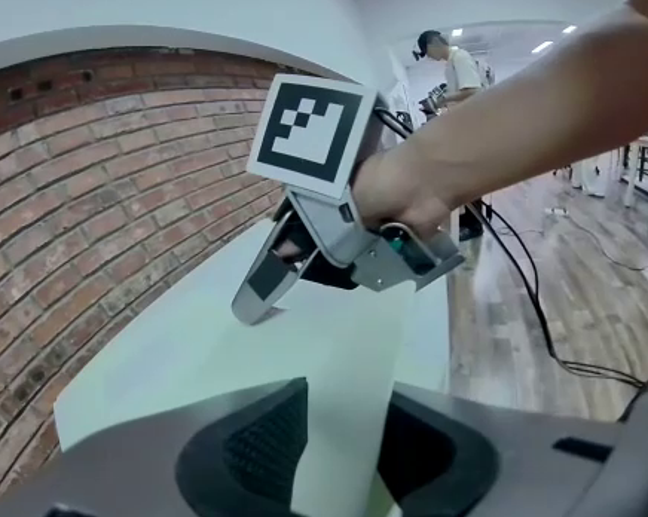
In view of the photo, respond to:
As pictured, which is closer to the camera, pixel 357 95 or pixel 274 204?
pixel 357 95

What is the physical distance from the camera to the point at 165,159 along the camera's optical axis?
58.6 cm

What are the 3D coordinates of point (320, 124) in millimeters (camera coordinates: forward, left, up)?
(116, 2, 76)

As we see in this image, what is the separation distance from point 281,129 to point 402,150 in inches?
2.95

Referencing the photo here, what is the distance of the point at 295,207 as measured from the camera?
13.3 cm

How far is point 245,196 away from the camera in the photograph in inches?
34.32

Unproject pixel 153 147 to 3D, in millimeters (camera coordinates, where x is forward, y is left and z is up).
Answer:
(550, 508, 336)

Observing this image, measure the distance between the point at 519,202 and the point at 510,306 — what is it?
1.89 metres

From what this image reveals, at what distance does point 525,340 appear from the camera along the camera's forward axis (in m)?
0.84

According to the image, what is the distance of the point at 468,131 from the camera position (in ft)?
0.36

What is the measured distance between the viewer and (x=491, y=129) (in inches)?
3.99

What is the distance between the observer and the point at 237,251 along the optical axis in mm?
603

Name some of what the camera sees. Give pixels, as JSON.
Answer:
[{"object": "pale leaf", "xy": [355, 366]}]

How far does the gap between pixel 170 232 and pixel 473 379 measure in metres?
1.28

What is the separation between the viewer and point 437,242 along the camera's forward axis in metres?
0.15

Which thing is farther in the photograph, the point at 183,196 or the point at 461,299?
the point at 461,299

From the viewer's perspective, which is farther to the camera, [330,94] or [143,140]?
[143,140]

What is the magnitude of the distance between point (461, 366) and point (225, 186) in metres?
1.26
